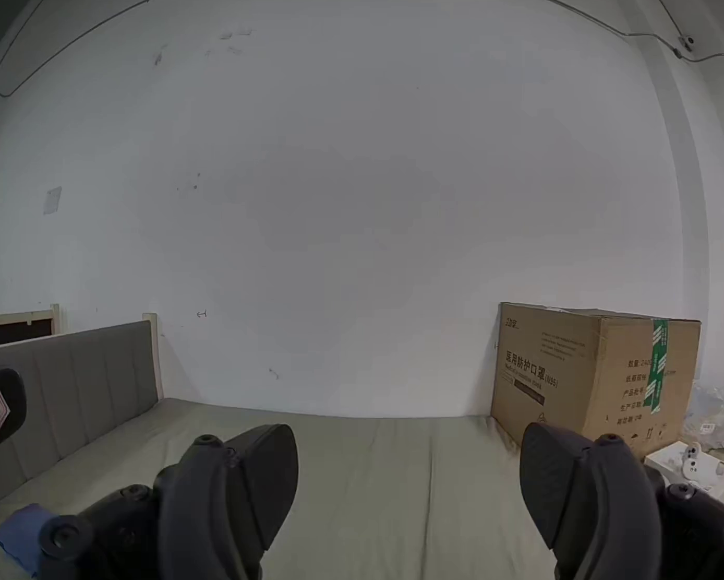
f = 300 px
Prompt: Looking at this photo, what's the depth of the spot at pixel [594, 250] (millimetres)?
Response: 1118 millimetres from the camera.

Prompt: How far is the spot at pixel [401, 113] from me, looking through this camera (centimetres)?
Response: Around 113.0 centimetres.

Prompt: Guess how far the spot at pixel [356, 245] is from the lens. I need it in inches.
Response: It's 45.1 inches away.

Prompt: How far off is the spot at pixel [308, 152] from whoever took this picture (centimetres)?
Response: About 114.2 centimetres from the camera.

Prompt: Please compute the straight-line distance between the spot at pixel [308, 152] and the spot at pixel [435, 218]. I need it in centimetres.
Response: About 59.1 centimetres apart.

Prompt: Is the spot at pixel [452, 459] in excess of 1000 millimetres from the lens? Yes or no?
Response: No.

